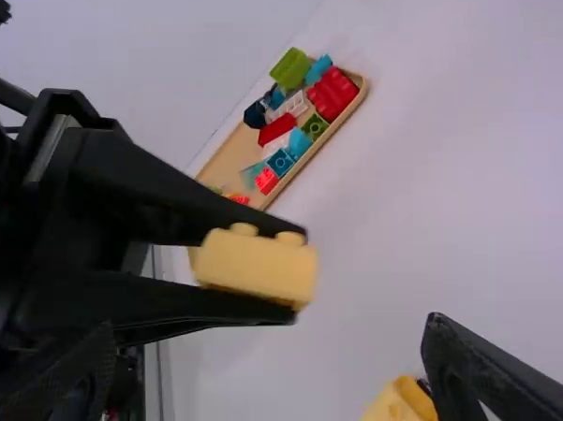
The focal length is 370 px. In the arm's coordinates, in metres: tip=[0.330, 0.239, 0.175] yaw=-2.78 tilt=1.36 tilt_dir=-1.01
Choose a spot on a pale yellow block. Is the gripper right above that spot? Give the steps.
Pale yellow block: at (237, 261)
Going straight down, the gripper lands: below the image
Offset right in the image ≈ -0.007 m
Offset up in the image ≈ 0.024 m
Image right, in the arm's axes = (cos(yaw), sin(yaw)) = (cos(-2.78), sin(-2.78)) = (-0.935, -0.354)
Image up, in the arm's axes = (-sin(yaw), cos(yaw)) = (0.354, -0.935)
Move = offset right × image right + offset up × image up = -0.007 × (-0.935, -0.354) + 0.024 × (0.354, -0.935) = (0.015, -0.020) m
Target = tip + move = (0.330, 0.239) + (0.015, -0.020) = (0.345, 0.219) m
Length of the move = √(0.015² + (-0.020)²) = 0.025 m
Lined up (within 0.02 m)? 0.025 ≥ 0.02, so no
